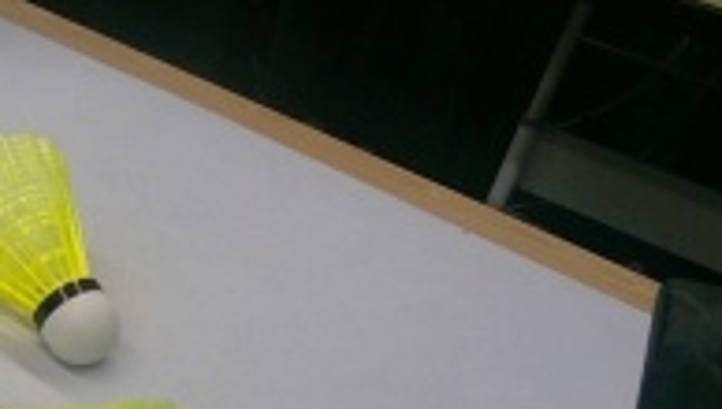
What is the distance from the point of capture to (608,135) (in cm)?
176.1

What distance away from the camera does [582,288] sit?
45.4 cm

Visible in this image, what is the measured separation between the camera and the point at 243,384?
29.0cm

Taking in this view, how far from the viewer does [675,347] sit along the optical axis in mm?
92

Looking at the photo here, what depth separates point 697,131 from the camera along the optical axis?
170.3cm

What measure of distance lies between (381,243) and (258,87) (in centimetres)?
128.5

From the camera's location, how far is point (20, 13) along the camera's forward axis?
634 millimetres

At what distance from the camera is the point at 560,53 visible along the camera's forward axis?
1680 millimetres

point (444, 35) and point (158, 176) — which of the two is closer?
point (158, 176)

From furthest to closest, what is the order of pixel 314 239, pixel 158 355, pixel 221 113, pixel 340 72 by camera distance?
pixel 340 72 > pixel 221 113 > pixel 314 239 > pixel 158 355

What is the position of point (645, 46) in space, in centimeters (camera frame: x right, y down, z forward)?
(53.3, -29.9, 167.6)

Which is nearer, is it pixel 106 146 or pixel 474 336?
pixel 474 336

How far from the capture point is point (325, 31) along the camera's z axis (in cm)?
172.7

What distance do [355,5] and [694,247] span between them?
847 millimetres

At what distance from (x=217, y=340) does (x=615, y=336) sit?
0.209 metres

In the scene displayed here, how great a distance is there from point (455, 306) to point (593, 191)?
4.769 feet

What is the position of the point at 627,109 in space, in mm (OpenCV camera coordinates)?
(519, -185, 1734)

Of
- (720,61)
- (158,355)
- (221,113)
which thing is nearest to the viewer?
(158,355)

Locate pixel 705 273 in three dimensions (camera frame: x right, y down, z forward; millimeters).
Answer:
(685, 144, 1757)

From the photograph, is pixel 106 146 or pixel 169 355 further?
pixel 106 146

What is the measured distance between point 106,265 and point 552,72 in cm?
147.7

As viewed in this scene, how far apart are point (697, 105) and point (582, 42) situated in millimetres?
248

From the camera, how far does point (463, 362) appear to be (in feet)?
1.153
